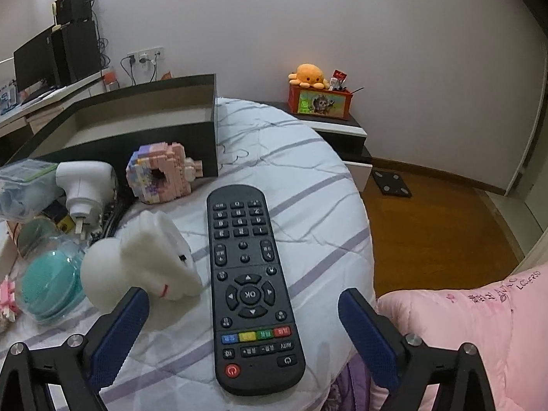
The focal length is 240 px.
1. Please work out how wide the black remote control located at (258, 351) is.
42mm.
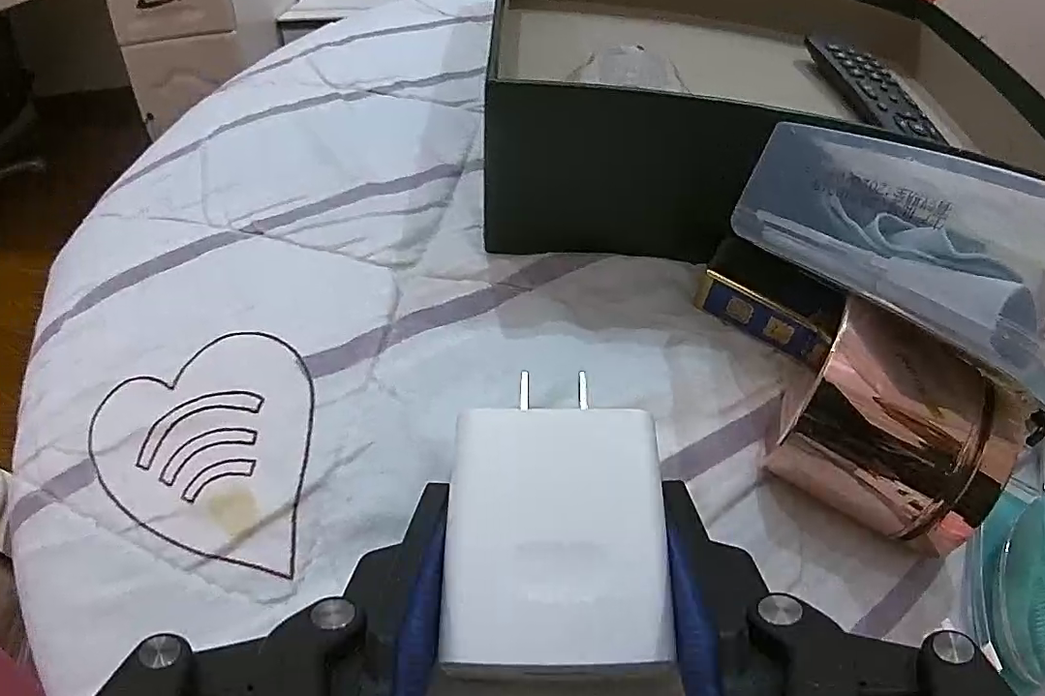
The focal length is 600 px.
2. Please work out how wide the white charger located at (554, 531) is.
39mm.
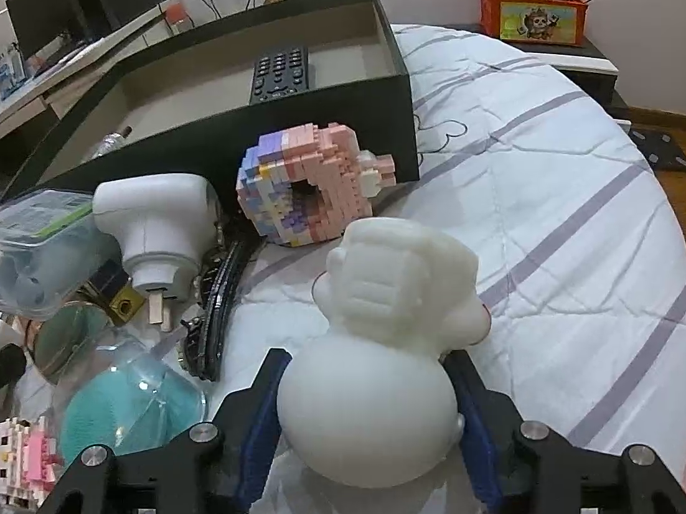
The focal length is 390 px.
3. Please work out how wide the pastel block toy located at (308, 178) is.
65mm.
